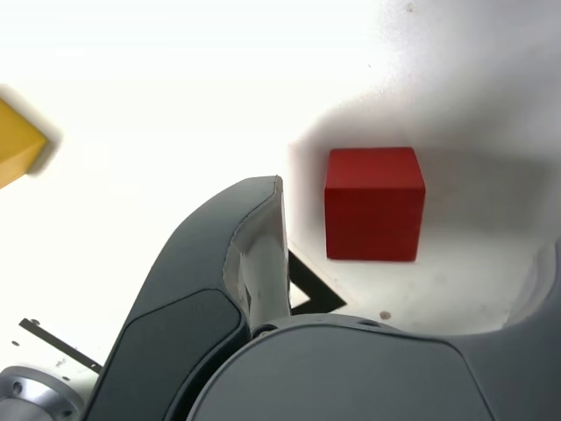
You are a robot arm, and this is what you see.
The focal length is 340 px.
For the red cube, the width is 4 cm.
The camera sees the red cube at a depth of 14 cm.
